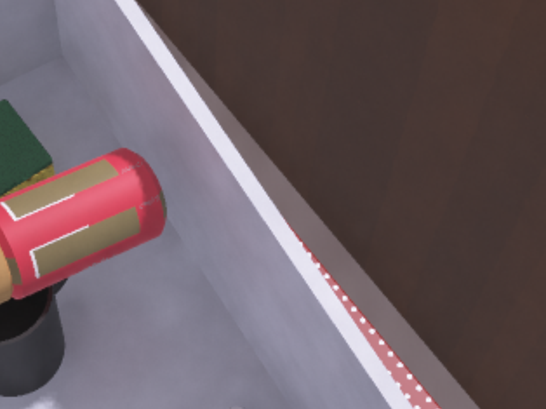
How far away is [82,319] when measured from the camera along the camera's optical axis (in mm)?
1086

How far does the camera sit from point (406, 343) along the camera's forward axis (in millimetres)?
1831

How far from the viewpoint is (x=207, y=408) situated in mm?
1060

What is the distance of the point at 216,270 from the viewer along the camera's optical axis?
1068 mm

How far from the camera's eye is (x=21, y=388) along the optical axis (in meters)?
1.044

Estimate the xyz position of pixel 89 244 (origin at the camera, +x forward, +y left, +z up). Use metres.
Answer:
(0.946, 0.122, -0.026)

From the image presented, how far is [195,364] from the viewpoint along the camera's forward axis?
107.5cm

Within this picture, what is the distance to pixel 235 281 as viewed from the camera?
1.030 m

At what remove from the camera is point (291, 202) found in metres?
1.911

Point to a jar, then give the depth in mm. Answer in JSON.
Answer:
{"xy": [59, 227], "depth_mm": 934}

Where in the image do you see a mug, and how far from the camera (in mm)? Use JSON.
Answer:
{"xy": [9, 359], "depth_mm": 986}
